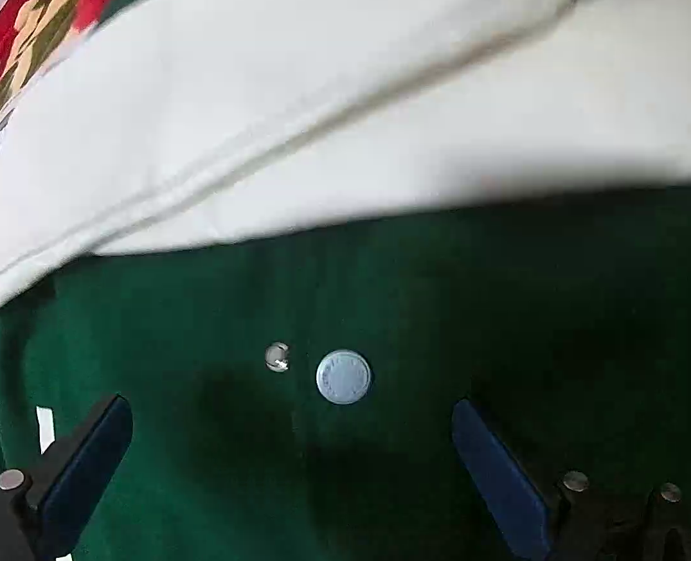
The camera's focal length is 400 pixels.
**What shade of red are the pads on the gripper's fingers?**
They're blue, not red

**Looking at this photo, what's the depth of the point at (349, 488)? No need to be exact.**
0.11 meters

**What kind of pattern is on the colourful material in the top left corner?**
Floral

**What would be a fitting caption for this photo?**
Gripper above fabric with metal snap

**Farther one, pixel (78, 400) or pixel (323, 319)?**
Pixel (78, 400)

**How far is pixel (584, 86) from where the picture was taken? No need to be exact.**
0.11 meters

